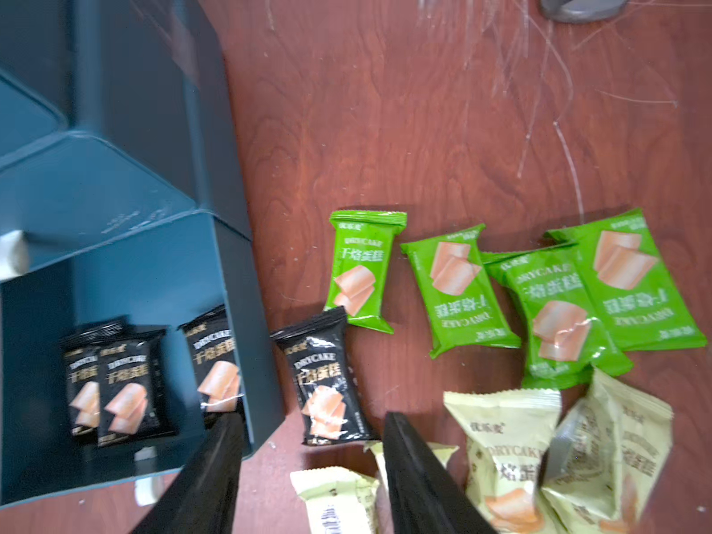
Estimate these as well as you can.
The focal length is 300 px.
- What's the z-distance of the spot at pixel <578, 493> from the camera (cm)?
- ~16.3 centimeters
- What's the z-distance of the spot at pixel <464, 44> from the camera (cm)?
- ~24.1 centimeters
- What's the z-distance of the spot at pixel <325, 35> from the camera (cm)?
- ~26.1 centimeters
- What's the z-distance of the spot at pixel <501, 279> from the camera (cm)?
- ~19.2 centimeters
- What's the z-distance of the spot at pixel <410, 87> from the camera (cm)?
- ~24.1 centimeters
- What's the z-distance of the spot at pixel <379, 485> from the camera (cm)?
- ~19.6 centimeters
